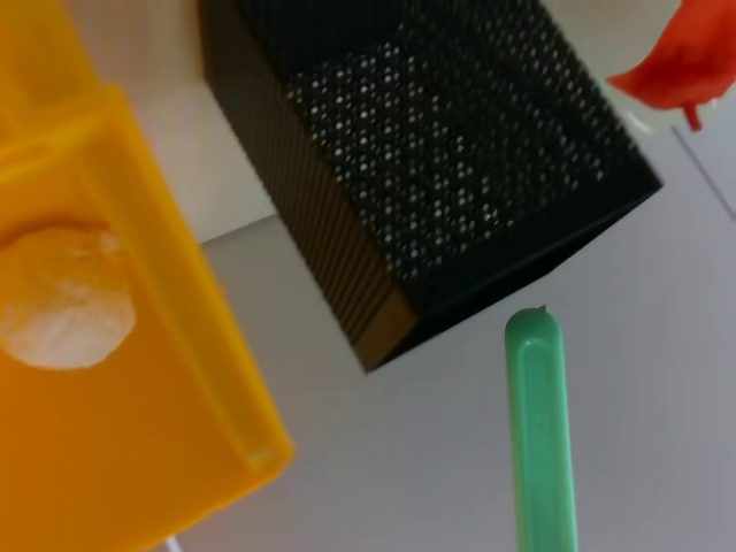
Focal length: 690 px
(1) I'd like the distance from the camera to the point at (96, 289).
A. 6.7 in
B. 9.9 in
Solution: B
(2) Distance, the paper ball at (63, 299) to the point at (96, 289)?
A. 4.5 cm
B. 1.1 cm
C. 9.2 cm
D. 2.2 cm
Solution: B
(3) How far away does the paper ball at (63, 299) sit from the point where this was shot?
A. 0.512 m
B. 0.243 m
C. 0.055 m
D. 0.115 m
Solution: B
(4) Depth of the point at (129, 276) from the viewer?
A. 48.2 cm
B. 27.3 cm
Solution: B
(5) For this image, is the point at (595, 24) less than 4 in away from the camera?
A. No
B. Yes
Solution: A
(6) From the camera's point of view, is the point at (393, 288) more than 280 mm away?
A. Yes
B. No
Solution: B
